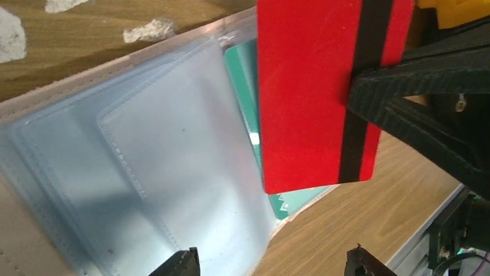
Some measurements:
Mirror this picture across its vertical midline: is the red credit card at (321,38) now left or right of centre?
left

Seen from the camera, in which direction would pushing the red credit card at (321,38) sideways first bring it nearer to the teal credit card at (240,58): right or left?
left

